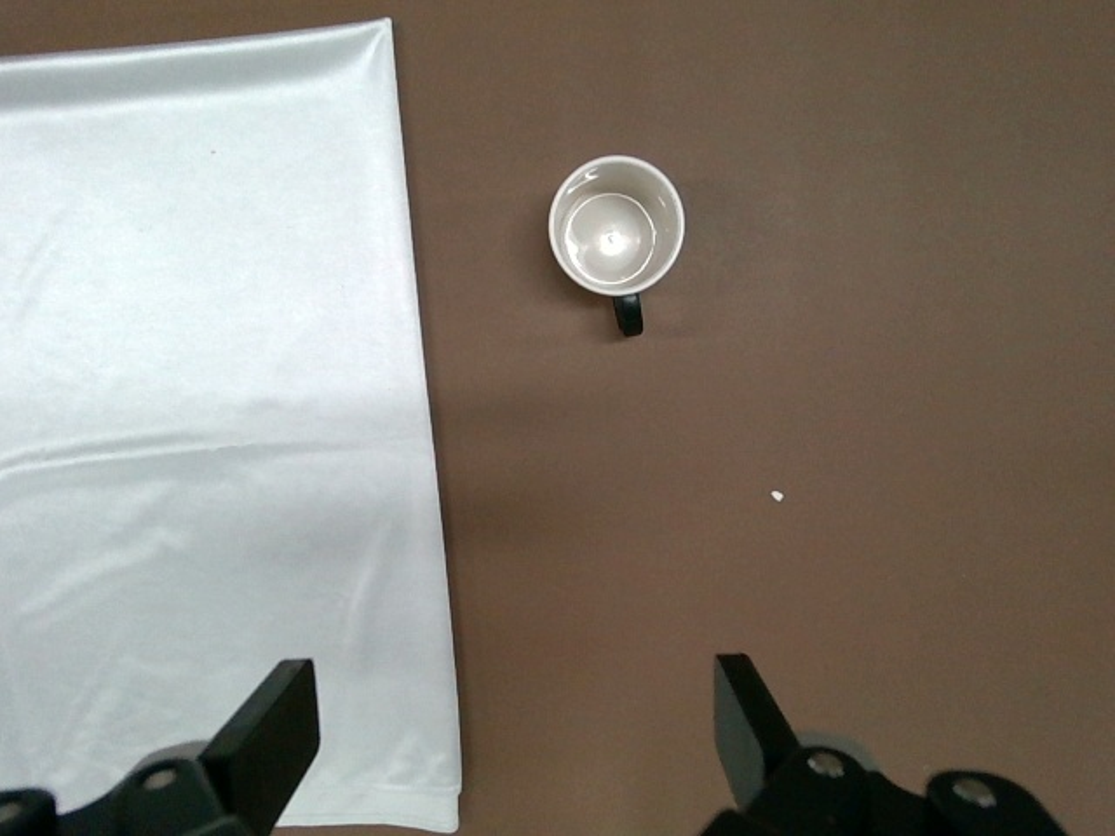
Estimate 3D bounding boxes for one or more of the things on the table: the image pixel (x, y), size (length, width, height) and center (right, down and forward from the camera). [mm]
1. white mug: [617, 222], [121, 102, 30], [53, -145, 536] mm

